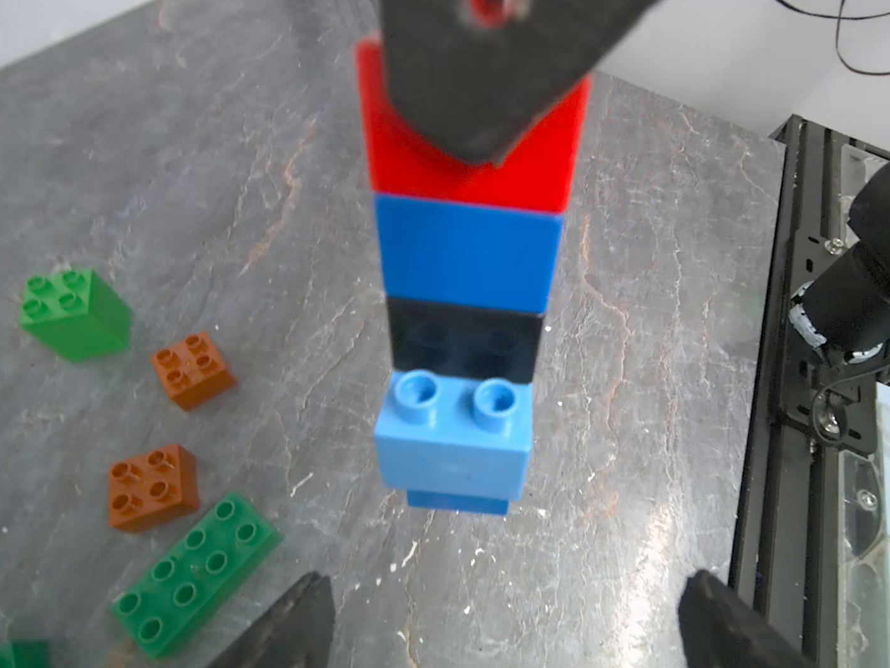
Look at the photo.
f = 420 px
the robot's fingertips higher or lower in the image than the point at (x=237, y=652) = higher
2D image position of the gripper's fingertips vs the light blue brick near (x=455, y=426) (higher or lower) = lower
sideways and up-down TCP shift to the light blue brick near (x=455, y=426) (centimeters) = 1.0 left, then 3.7 up
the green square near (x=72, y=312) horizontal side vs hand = left
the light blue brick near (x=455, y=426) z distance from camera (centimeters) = 8.5
